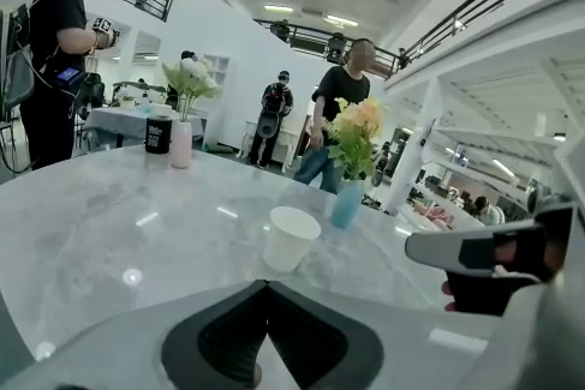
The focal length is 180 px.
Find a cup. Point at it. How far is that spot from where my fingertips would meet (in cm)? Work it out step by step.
Where the fingertips would meet: pixel (280, 275), depth: about 11.0 cm
Cup: pixel (290, 238), depth: about 21.1 cm
Forward = object depth - fingertip depth = 21.1 - 11.0 = 10.1 cm
Right of the fingertips: about 1.8 cm
Down from the fingertips: about 0.2 cm
Straight-line distance = sqrt(forward^2 + right^2 + down^2) = sqrt(10.1^2 + 1.8^2 + 0.2^2) = 10.3 cm
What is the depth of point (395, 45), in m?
3.589
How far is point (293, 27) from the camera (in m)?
3.925
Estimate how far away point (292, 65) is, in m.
3.136
